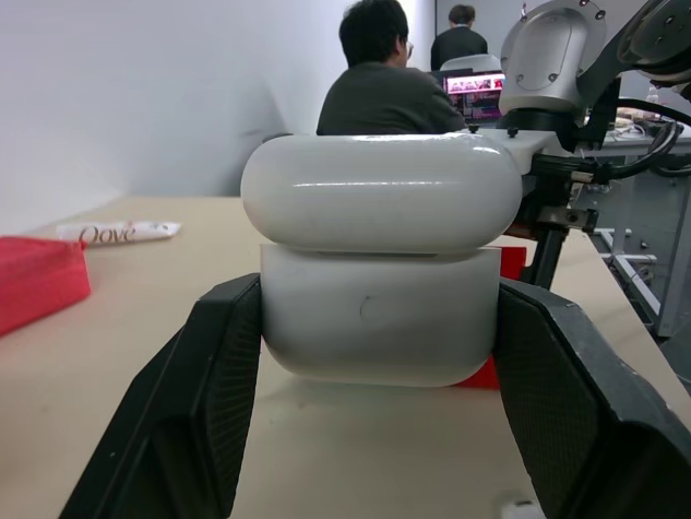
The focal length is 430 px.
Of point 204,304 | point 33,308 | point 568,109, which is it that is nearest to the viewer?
point 204,304

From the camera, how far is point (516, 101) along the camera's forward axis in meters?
0.268

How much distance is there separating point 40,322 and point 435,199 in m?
0.459

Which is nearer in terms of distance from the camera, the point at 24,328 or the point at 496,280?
the point at 496,280

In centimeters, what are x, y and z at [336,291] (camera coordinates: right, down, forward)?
(-0.2, 0.6, 8.6)

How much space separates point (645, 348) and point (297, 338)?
12.20 inches

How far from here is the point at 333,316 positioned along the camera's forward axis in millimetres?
87

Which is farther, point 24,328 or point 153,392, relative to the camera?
point 24,328

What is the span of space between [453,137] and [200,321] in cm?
6.0

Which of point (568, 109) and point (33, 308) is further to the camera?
point (33, 308)

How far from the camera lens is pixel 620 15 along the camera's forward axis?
0.787 feet

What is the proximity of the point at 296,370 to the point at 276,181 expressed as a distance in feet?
0.137

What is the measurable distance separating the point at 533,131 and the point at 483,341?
0.698 ft

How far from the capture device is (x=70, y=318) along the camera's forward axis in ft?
1.349

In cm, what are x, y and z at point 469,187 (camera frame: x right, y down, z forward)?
(2.3, -1.3, 7.9)

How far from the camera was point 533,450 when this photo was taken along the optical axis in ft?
0.239

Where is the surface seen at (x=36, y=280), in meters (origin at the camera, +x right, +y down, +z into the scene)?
(-0.284, 0.019, 0.384)

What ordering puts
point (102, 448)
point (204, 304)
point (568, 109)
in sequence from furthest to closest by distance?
point (568, 109), point (204, 304), point (102, 448)

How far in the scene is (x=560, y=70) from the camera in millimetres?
252

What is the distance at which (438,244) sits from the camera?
0.269ft

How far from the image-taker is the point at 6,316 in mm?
363

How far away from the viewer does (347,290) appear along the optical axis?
8.6 cm
